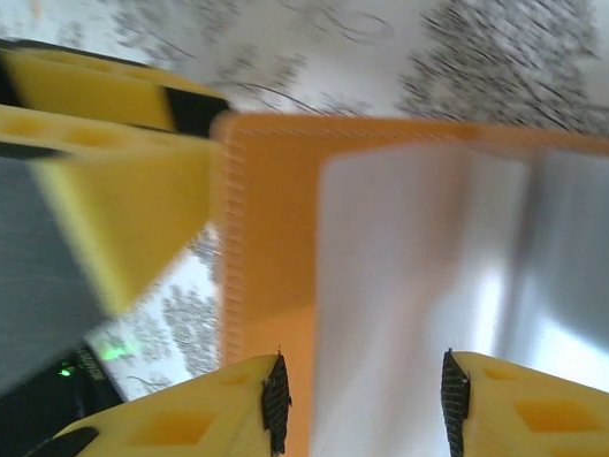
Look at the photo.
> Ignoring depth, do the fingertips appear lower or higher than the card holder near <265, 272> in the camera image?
In the camera image, the fingertips appear lower than the card holder near <265, 272>.
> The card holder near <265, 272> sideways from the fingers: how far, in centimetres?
Around 2.3 cm to the left.
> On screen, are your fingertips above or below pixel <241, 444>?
The fingertips appear above pixel <241, 444> in the camera image.
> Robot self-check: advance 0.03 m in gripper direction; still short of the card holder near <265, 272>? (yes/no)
no
